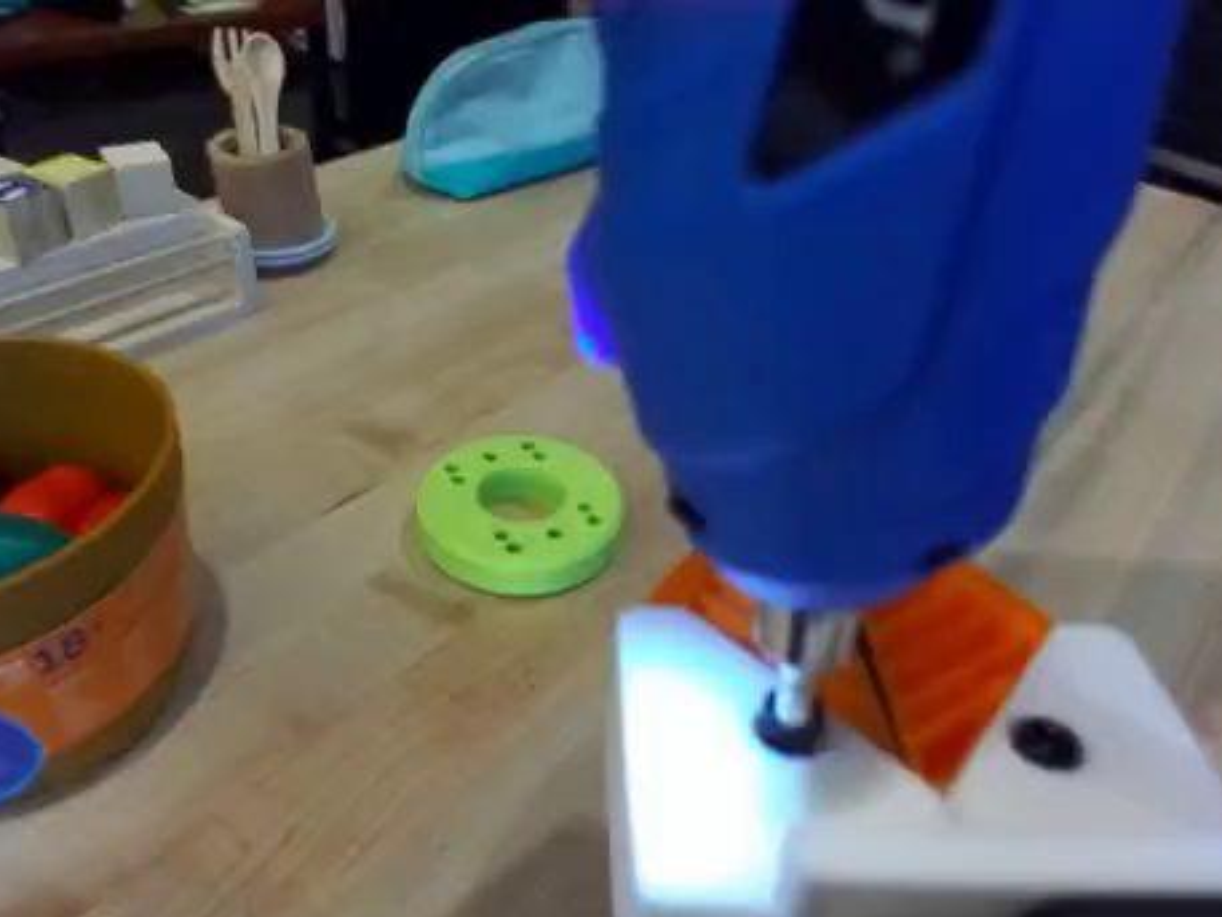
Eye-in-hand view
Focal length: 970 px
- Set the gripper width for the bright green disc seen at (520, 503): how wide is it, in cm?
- Approx. 8.5 cm.
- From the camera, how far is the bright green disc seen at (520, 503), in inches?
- Approx. 17.0 in.
